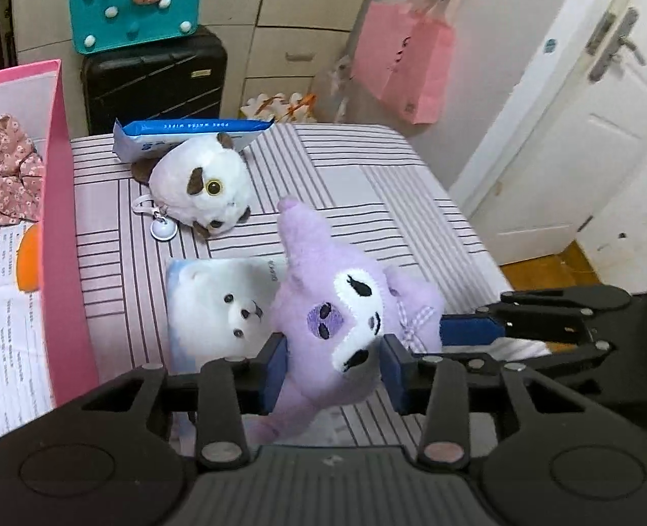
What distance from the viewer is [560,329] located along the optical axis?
17.9cm

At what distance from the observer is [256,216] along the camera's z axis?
0.329 meters

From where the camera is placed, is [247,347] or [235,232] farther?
[235,232]

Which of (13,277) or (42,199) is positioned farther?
(13,277)

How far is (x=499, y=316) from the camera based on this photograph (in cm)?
19.9

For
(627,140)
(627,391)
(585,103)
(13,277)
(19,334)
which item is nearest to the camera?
(627,391)

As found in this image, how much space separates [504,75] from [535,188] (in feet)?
1.413

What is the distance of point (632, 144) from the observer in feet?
3.134

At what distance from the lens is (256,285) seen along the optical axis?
26.6 centimetres

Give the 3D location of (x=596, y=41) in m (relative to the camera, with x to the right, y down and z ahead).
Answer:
(0.613, -0.495, 0.575)

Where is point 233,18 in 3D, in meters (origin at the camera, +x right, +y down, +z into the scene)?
(-0.265, -0.709, 0.913)

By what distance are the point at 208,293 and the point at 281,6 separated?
3.449ft

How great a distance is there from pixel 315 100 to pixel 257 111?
208 mm

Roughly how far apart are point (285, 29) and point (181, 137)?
98.2 cm

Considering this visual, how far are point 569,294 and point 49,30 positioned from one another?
114.5 cm

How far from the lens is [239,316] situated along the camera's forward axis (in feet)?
0.810

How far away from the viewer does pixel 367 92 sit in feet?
3.590

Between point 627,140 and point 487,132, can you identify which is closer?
point 487,132

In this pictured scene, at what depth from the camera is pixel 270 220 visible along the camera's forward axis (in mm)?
331

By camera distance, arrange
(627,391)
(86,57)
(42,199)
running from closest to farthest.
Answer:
(627,391) → (42,199) → (86,57)

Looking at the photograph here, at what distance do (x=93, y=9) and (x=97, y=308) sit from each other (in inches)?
28.67

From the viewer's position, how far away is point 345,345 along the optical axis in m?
0.156

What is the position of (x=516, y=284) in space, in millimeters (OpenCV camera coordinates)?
(772, 90, 1381)
